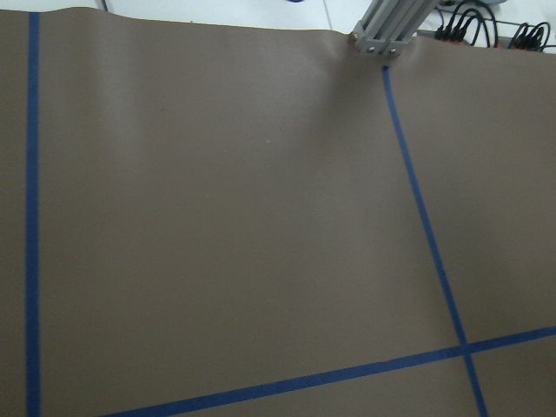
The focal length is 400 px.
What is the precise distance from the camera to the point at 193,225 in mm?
390

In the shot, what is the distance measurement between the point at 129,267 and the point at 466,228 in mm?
375

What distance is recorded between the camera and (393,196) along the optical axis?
0.46 m

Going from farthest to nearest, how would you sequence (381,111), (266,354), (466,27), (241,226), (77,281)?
1. (466,27)
2. (381,111)
3. (241,226)
4. (266,354)
5. (77,281)

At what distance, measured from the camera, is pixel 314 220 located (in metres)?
0.43

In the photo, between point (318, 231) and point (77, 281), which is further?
point (318, 231)

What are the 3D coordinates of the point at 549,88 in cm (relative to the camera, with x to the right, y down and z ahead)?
(40.8, -18.3, 60.2)

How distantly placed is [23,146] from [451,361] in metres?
0.47

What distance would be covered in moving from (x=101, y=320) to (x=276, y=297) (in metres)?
0.16

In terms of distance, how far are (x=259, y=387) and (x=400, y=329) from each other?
0.15 metres

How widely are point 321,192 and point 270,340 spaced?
0.538ft

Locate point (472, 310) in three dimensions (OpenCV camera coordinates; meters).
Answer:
(0.213, 0.110, 0.443)

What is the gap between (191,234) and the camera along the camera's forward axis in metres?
0.39

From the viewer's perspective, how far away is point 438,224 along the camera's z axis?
0.47 m

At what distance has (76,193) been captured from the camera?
0.37 m

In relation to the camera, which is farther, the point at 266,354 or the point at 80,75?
the point at 80,75

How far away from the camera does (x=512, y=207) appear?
1.661 ft

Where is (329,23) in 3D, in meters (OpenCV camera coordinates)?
(0.085, -0.308, 0.665)

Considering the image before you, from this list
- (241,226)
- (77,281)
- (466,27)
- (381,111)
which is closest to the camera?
(77,281)

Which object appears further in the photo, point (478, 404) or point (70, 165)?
point (478, 404)

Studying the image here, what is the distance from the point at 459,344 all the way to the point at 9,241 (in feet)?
1.46

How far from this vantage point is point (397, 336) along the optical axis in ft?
1.34

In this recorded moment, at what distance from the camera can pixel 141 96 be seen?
0.42 meters
